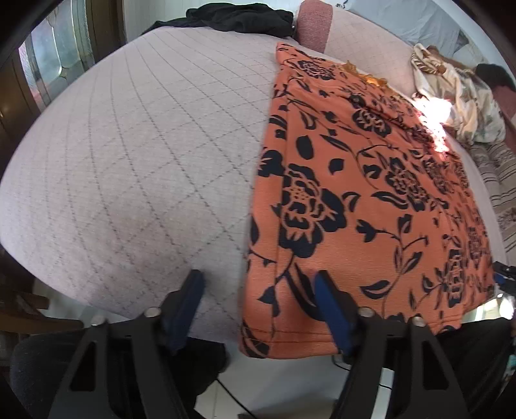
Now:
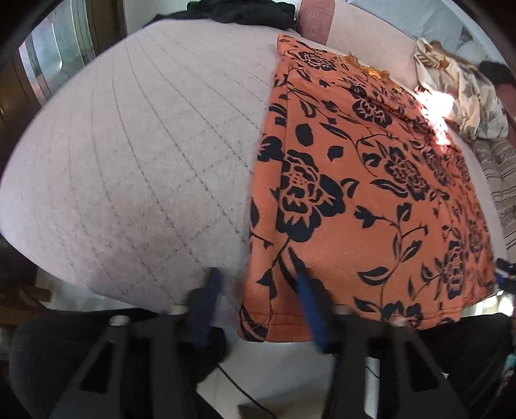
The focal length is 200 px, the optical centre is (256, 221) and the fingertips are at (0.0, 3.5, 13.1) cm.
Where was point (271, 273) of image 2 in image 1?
[273, 291]
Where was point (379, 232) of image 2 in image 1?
[380, 245]
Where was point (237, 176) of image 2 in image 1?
[238, 191]
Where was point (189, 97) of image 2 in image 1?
[188, 108]
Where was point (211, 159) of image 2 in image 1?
[211, 173]
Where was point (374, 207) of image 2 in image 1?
[376, 220]
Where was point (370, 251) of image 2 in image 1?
[372, 265]
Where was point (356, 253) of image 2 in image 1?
[358, 268]
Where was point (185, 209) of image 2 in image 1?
[185, 226]
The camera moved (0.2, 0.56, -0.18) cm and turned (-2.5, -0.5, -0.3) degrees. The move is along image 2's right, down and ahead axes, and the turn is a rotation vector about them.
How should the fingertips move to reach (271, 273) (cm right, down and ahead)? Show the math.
Same point in image 1: (273, 291)
Lens distortion: small
With the camera's turn undone = (273, 291) rotated by (2.5, 0.5, 0.3) degrees = (274, 281)
Parallax in y = 281 − 273 = 8 px, too small to triangulate
Estimated depth ≈ 12.1 cm
Right of the camera ≈ 0.9 cm
Down from the camera ≈ 3.3 cm
From the fingertips = (right, down, depth) − fingertips = (0.9, 3.3, 12.1) − (0.0, 3.5, 13.1) = (0.9, -0.2, -1.0) cm
Between the fingers? yes
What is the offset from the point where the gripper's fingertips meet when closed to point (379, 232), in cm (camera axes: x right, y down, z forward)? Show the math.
Same point in image 1: (380, 245)
Lens distortion: too large to triangulate
Estimated depth ≈ 14.7 cm
Right of the camera ≈ 10.5 cm
Down from the camera ≈ 1.0 cm
From the fingertips = (right, down, depth) − fingertips = (10.5, 1.0, 14.7) − (0.0, 3.5, 13.1) = (10.5, -2.5, 1.6) cm
Between the fingers? no
